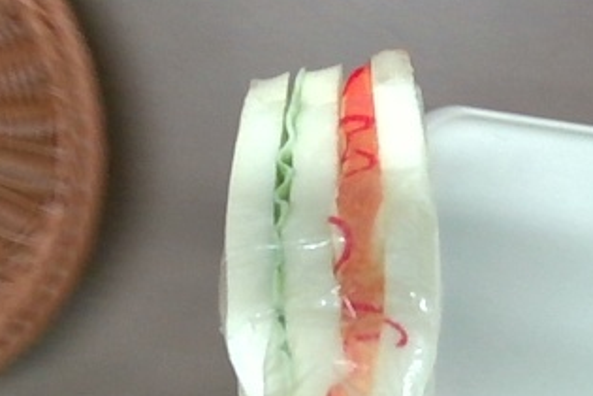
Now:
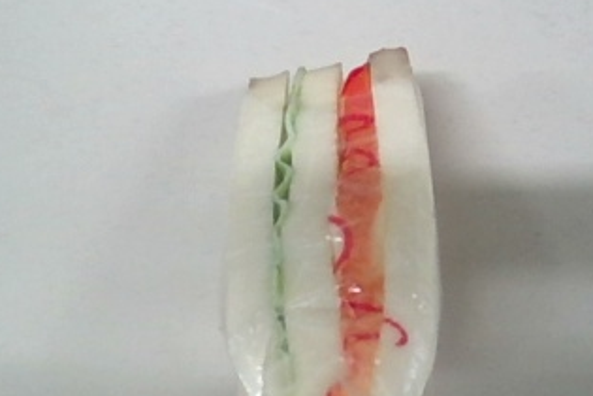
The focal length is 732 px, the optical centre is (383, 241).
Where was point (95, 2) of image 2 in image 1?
[542, 226]
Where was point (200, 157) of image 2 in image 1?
[577, 320]
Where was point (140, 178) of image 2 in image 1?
[538, 326]
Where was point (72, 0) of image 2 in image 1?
[529, 223]
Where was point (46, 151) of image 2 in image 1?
[486, 302]
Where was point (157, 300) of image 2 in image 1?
out of view
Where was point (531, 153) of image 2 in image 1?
out of view
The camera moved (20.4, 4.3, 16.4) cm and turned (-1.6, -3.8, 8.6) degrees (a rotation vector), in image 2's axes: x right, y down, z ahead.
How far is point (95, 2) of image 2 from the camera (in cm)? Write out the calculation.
In image 1: (542, 226)
Lens distortion: small
With the camera's turn undone = (542, 226) rotated by (1.6, 3.8, -8.6) degrees = (588, 177)
Disparity in x = 588 - 95 = 493 px
Pixels from centre = 588 - 383 = 205 px
Depth = (focal length * move right - pixels from centre * move ahead) / disparity = (732 * 20.4 - 205 * 16.4) / 493 = (14932.8 - 3362) / 493 = 11570.8 / 493 = 23.5 cm
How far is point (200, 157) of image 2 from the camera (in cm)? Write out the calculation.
In image 1: (577, 320)
Lens distortion: small
With the camera's turn undone = (577, 320) rotated by (1.6, 3.8, -8.6) degrees = (638, 267)
Disparity in x = 638 - 200 = 438 px
Pixels from centre = 638 - 383 = 255 px
Depth = (focal length * move right - pixels from centre * move ahead) / disparity = (732 * 20.4 - 255 * 16.4) / 438 = (14932.8 - 4182) / 438 = 10750.8 / 438 = 24.5 cm
